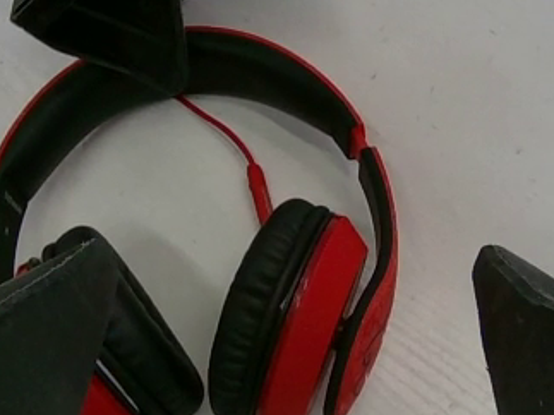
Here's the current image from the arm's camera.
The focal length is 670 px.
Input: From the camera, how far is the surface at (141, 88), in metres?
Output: 0.334 metres or so.
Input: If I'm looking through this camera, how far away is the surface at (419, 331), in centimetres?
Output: About 29.7 centimetres.
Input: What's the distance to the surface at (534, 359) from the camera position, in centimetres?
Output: Roughly 11.0 centimetres.
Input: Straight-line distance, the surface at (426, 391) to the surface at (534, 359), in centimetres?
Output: 18.8 centimetres
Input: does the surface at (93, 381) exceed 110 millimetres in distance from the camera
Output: Yes
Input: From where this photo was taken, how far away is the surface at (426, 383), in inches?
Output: Roughly 11.4 inches.
